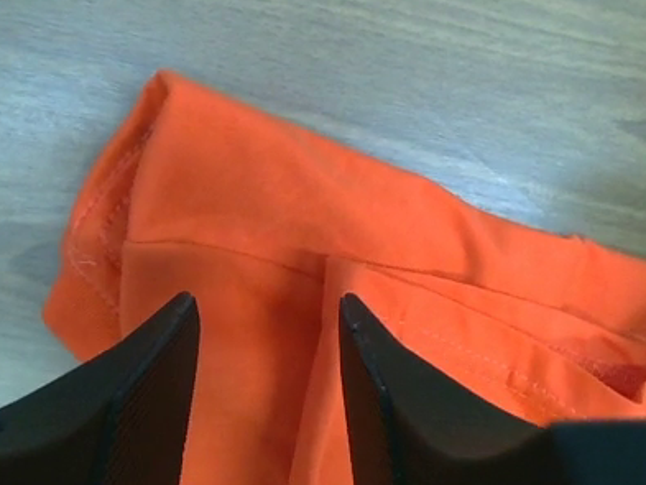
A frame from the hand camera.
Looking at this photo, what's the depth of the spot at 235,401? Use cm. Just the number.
18.8
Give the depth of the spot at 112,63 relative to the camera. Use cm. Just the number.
18.2
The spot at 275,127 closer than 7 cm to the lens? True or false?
false
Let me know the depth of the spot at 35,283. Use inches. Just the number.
7.3
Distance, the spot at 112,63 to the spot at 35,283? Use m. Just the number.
0.068
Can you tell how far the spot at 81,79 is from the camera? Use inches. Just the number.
7.1
